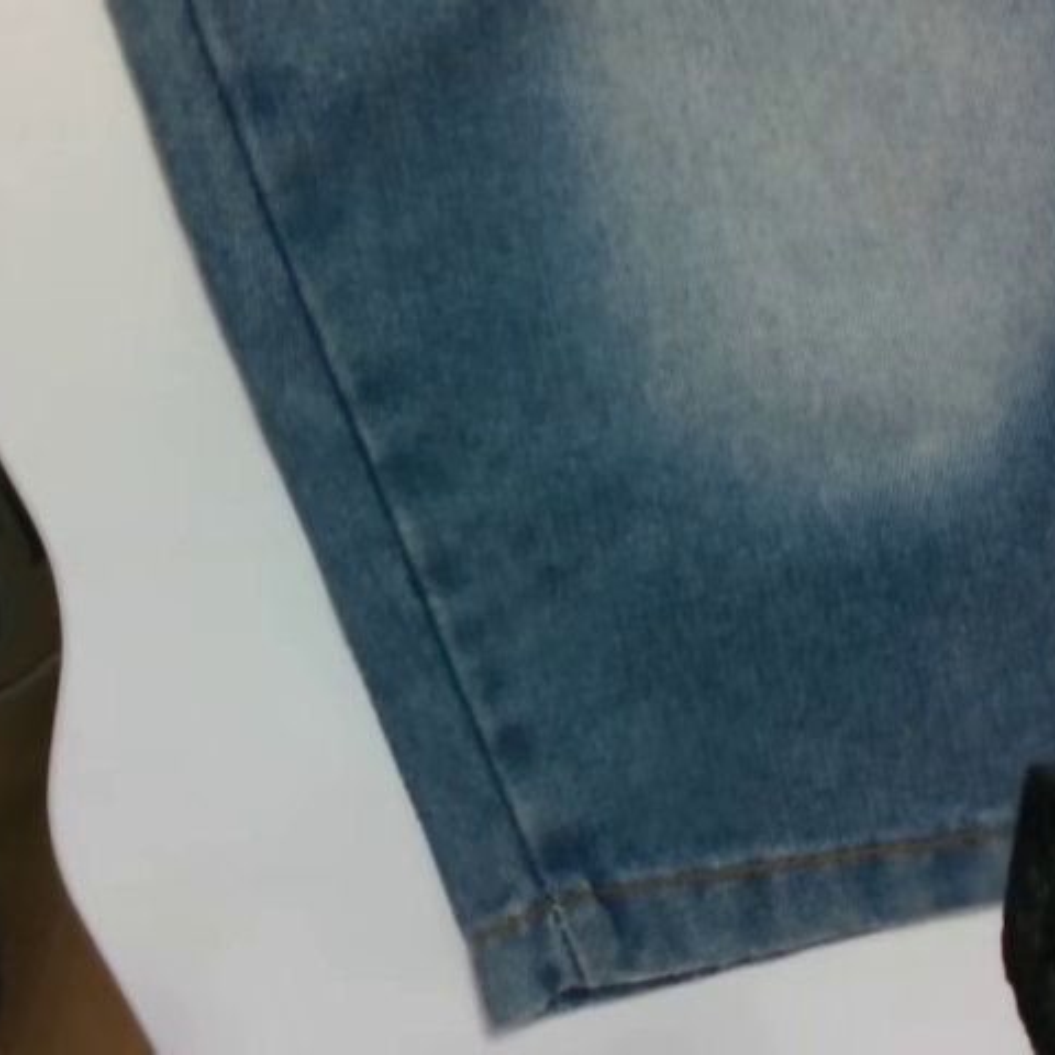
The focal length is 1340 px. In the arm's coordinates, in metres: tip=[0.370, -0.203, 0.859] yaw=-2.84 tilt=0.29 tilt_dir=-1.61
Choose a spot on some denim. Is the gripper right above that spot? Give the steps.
Denim: at (704, 350)
Going straight down, the gripper lands at: (402, 620)
Error right in the picture ≈ 0.055 m
Error up in the picture ≈ 0.048 m
Picture right, in the arm's axes = (cos(yaw), sin(yaw)) = (cos(-2.84), sin(-2.84)) = (-0.955, -0.297)
Picture up, in the arm's axes = (-sin(yaw), cos(yaw)) = (0.297, -0.955)
Move = error right × picture right + error up × picture up = 0.055 × (-0.955, -0.297) + 0.048 × (0.297, -0.955) = (-0.038, -0.062) m
Goal = tip + move = (0.370, -0.203) + (-0.038, -0.062) = (0.332, -0.265) m
Distance to move = √((-0.038)² + (-0.062)²) = 0.073 m
Lined up (within 0.02 m)? 0.073 ≥ 0.02, so no
